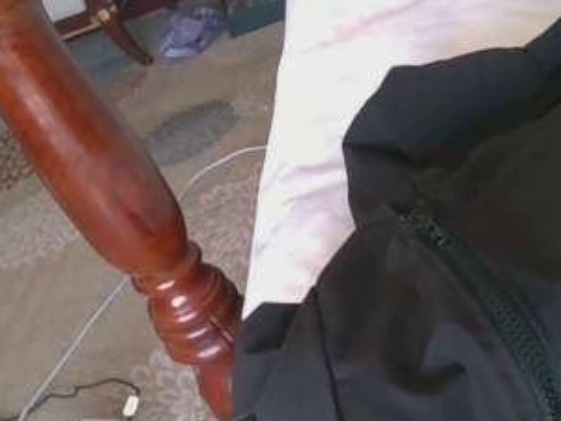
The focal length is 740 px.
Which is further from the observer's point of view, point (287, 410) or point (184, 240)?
point (184, 240)

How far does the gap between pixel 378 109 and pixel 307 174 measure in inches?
5.28

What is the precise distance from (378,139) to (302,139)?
0.628 feet

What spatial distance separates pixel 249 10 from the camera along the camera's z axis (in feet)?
9.74

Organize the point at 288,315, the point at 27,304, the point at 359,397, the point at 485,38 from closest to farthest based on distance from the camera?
the point at 359,397, the point at 288,315, the point at 485,38, the point at 27,304

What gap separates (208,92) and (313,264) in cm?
215.2

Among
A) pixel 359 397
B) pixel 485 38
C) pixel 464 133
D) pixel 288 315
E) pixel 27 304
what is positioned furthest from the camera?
pixel 27 304

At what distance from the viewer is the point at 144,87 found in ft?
9.53

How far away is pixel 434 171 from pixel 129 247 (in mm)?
375

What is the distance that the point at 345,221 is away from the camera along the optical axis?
56.1 cm

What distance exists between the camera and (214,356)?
0.81 metres

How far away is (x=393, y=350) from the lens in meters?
0.32

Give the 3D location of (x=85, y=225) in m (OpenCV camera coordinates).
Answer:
(-0.182, 0.015, 0.729)

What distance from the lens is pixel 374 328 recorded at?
0.33 meters

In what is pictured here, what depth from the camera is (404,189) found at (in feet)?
1.42

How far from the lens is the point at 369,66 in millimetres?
750

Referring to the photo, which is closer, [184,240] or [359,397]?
[359,397]

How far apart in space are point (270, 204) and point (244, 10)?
2447mm

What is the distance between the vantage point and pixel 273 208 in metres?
0.64

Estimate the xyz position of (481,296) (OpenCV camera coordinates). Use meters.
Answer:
(0.087, 0.037, 0.311)

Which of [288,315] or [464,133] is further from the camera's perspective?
[464,133]

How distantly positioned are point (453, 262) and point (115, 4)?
288.4cm

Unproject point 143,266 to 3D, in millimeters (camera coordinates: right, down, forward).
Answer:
(-135, 57, 764)
